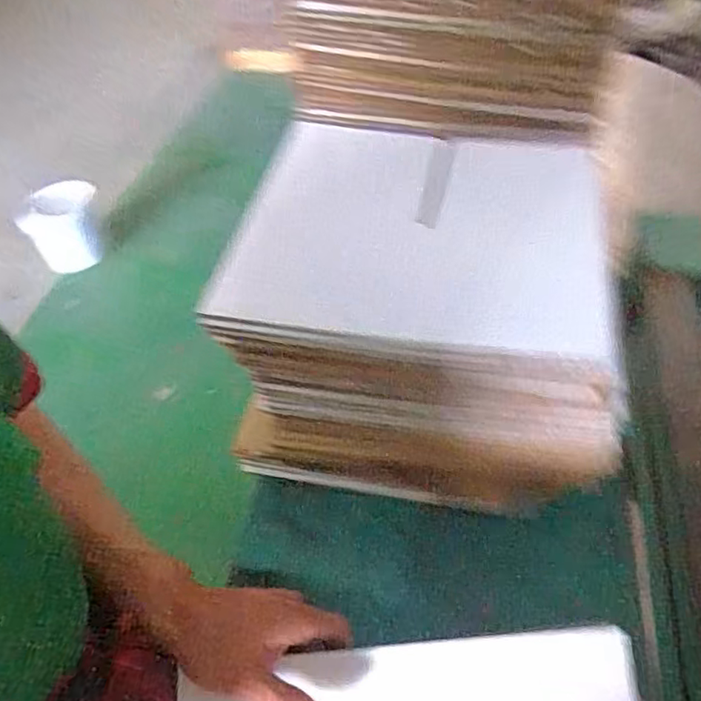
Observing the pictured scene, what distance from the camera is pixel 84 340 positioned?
1.956 metres

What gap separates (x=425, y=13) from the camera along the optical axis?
55.9 cm

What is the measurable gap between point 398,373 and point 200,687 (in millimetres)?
265

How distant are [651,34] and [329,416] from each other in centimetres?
183.2

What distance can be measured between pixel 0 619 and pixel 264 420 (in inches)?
10.94

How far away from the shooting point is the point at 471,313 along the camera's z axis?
32.68 inches

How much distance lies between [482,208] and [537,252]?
9.2cm

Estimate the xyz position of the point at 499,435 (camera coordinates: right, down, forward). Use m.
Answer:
(0.138, 0.077, 0.523)

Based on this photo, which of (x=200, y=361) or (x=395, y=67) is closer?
(x=395, y=67)

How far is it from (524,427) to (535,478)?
8.0 centimetres

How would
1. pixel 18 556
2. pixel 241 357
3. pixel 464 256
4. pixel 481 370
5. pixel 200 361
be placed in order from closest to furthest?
pixel 18 556 → pixel 481 370 → pixel 241 357 → pixel 464 256 → pixel 200 361

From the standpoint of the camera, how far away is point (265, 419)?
0.580 m

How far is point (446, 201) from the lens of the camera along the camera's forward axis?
2.311 feet

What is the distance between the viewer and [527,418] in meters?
0.498

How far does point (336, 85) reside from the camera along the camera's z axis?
25.39 inches

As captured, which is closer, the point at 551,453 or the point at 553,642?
the point at 553,642

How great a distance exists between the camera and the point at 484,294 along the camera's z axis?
2.633 ft

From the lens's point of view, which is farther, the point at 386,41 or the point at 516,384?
the point at 386,41

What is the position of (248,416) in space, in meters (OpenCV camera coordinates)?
(-0.095, 0.064, 0.582)

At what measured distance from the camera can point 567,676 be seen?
0.382 m

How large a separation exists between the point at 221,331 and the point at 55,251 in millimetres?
1779

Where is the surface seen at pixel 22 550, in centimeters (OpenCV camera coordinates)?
(-17.9, 11.2, 34.5)

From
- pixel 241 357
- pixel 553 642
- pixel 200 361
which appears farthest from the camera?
pixel 200 361
